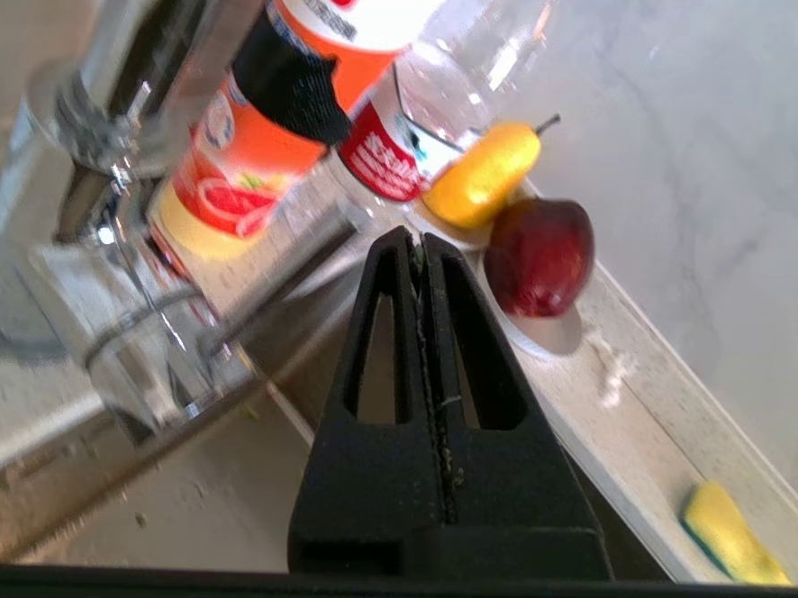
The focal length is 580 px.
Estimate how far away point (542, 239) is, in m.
0.391
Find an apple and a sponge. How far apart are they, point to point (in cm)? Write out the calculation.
Apple: pixel (539, 257), depth ≈ 39.0 cm
Sponge: pixel (729, 526), depth ≈ 39.9 cm
Difference across the image ≈ 23.2 cm
Depth difference = 39.9 - 39.0 = 0.9 cm
Distance = sqrt(difference across the image^2 + depth difference^2) = sqrt(23.2^2 + 0.9^2) = 23.2 cm
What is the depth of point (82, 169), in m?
0.153
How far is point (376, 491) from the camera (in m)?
0.071
